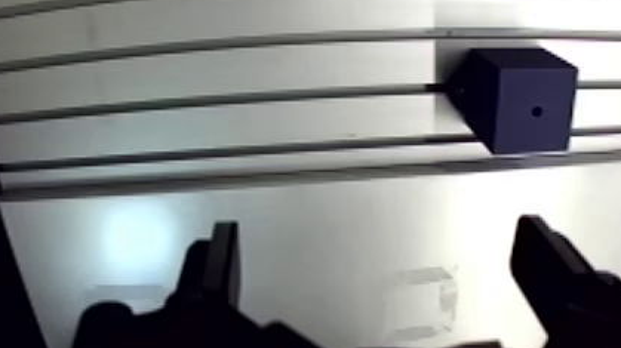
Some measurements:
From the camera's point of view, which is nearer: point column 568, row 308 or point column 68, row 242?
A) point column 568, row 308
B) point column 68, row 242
A)
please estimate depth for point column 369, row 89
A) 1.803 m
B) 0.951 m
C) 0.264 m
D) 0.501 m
D)
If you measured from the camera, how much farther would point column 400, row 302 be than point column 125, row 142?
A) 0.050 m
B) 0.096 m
B)
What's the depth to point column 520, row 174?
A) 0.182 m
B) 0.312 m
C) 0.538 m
C)
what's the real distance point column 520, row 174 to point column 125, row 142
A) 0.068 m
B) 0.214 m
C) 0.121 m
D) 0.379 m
D)
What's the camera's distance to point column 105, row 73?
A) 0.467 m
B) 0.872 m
A)
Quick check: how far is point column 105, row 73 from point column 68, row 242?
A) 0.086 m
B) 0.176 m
B)
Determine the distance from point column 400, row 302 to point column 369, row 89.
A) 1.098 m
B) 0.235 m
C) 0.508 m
B)
